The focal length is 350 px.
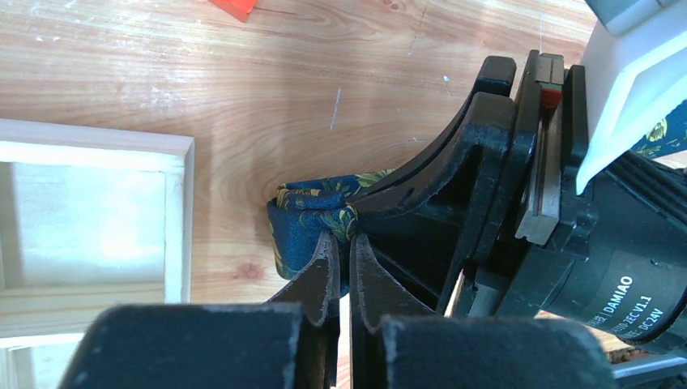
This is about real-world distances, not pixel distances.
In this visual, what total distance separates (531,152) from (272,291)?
169 mm

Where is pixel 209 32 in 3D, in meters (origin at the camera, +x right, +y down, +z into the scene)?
(-0.065, -0.077, 0.161)

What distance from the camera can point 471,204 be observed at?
98 millimetres

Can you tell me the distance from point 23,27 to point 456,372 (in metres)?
0.196

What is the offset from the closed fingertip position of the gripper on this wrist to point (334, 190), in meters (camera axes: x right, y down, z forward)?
(-0.005, -0.021, 0.008)

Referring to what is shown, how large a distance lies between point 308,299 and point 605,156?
0.248ft

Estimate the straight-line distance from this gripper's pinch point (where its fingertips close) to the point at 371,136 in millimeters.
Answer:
77

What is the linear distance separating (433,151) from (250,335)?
0.112 metres

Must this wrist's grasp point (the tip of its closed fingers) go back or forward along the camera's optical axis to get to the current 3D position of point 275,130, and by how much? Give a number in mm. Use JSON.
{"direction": "forward", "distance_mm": 34}

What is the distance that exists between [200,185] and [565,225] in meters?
0.162

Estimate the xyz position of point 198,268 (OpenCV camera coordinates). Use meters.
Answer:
(-0.083, 0.039, 0.192)

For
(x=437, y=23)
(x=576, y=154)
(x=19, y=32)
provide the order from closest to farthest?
1. (x=576, y=154)
2. (x=19, y=32)
3. (x=437, y=23)

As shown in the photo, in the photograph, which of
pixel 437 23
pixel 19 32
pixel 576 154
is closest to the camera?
pixel 576 154

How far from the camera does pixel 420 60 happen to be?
7.87 inches

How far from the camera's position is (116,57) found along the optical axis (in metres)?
0.152

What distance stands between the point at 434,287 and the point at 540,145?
70mm

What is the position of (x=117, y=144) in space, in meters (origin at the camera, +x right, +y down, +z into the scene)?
(-0.084, -0.019, 0.125)

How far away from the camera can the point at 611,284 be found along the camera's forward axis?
98 mm

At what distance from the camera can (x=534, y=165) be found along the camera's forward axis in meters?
0.084

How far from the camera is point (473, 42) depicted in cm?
20.8

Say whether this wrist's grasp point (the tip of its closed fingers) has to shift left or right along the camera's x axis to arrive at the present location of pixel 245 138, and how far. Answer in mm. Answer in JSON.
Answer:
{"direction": "left", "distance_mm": 52}

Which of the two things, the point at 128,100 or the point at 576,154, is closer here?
the point at 576,154

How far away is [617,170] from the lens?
0.097 m

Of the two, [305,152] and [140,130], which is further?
[305,152]

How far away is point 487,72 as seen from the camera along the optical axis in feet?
0.356

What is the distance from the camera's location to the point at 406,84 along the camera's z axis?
7.92 inches

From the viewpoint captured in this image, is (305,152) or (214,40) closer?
(214,40)
